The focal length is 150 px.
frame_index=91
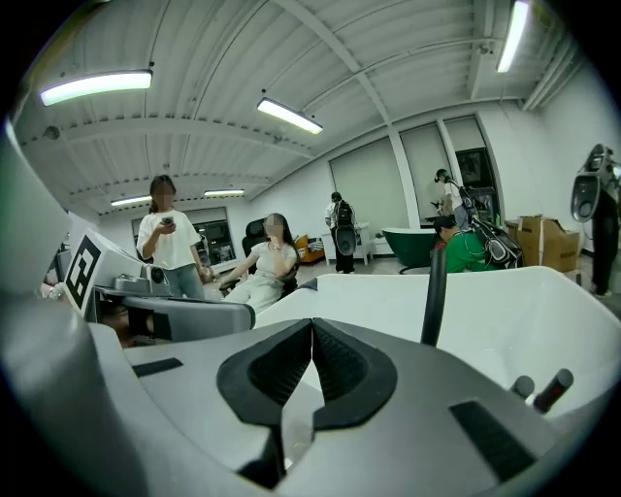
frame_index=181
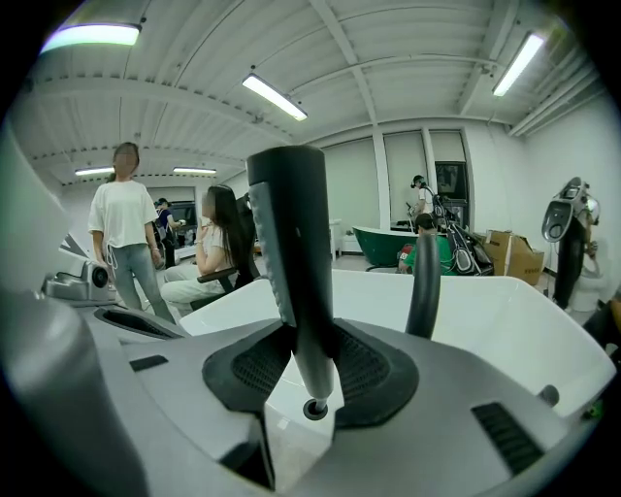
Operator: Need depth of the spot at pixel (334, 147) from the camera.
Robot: It's about 306 cm away.
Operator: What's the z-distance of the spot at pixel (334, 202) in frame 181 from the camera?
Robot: Roughly 339 cm from the viewpoint.
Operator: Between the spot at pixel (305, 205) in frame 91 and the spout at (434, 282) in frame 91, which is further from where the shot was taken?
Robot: That's the spot at pixel (305, 205) in frame 91.
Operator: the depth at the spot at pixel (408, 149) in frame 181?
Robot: Looks like 238 cm.
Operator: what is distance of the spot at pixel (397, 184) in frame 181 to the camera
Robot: About 269 cm from the camera.
